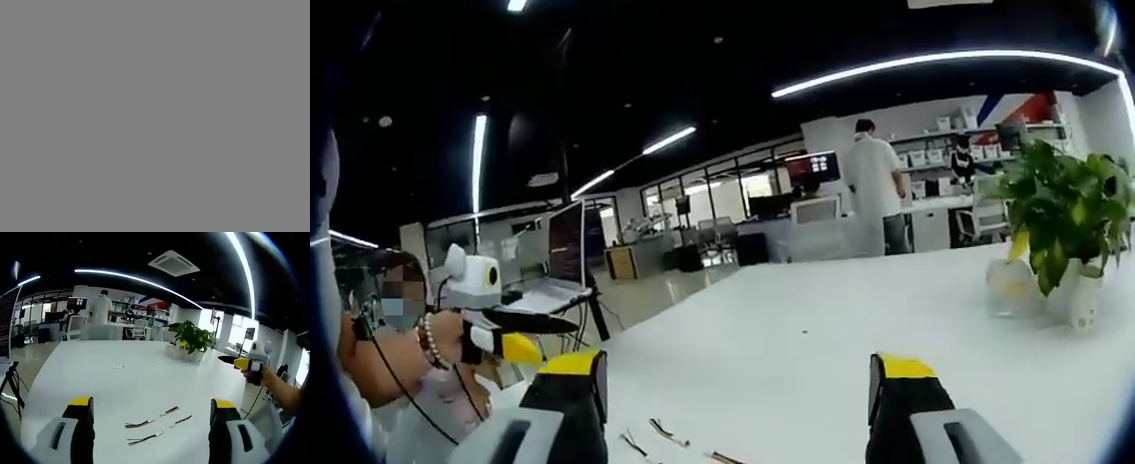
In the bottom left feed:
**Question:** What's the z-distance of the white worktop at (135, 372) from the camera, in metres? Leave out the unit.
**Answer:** 0.52

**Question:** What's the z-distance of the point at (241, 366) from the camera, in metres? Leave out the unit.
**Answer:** 0.19

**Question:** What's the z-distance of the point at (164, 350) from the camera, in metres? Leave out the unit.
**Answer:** 1.03

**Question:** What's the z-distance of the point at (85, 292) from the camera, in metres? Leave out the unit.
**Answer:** 3.62

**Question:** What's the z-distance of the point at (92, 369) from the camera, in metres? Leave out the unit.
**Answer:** 0.45

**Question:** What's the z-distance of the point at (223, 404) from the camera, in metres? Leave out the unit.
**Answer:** 0.08

